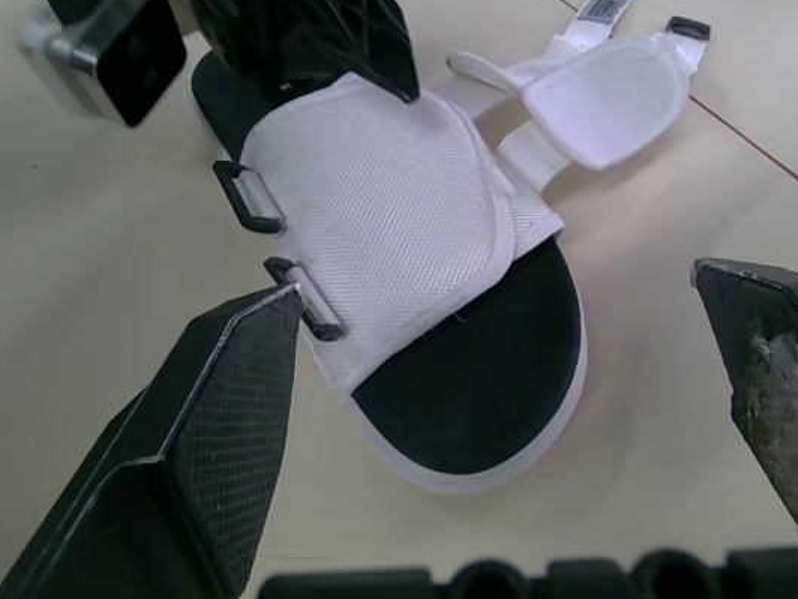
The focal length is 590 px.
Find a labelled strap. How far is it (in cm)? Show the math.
Position in the image: (539, 161)
Edges: (511, 133), (554, 176)
Apparent span = sqrt((554 - 511)^2 + (176 - 133)^2) = 61 px
Actual span: about 2.5 cm
Depth = focal length * actual span / apparent span = 590 * 2.5 / 61 = 24.2 cm
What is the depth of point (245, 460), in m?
0.075
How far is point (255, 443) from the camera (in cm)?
7.9
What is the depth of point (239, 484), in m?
0.072
